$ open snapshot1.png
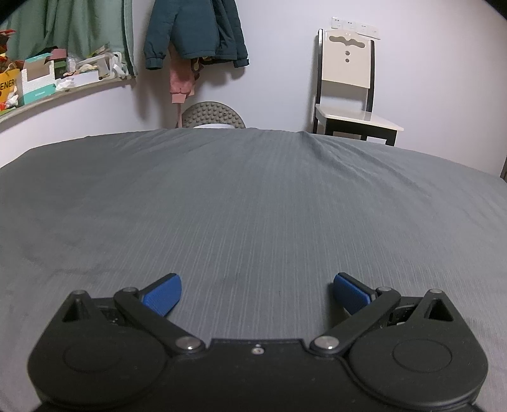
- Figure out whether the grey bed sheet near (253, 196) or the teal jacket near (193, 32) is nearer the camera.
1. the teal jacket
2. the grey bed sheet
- 2
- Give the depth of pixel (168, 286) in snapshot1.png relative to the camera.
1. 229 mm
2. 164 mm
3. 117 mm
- 3
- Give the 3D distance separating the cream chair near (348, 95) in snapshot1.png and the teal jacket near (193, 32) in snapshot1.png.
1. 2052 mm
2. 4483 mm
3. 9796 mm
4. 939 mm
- 4
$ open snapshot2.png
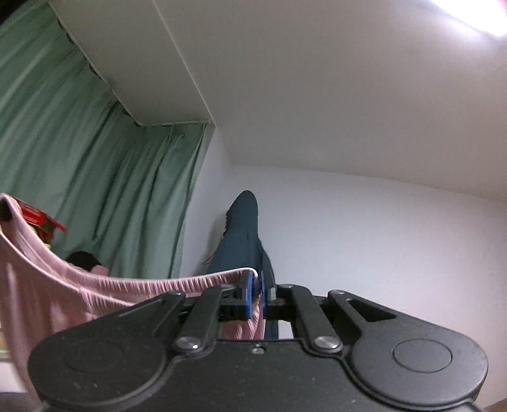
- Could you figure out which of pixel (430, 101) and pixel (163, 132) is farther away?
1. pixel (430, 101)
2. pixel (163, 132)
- 2
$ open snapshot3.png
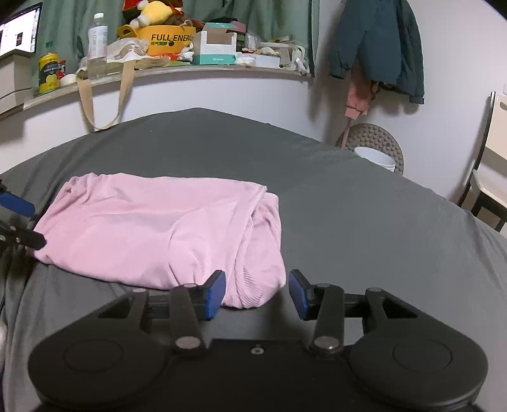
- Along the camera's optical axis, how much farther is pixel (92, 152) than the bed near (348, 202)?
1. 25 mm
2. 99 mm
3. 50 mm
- 2
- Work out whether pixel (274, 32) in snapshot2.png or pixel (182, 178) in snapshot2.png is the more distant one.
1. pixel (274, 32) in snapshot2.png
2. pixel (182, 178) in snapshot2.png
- 2
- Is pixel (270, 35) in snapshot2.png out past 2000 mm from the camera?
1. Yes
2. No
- 2
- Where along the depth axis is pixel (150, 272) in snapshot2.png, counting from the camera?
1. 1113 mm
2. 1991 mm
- 1
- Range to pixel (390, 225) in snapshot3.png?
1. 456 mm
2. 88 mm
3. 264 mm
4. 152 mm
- 3
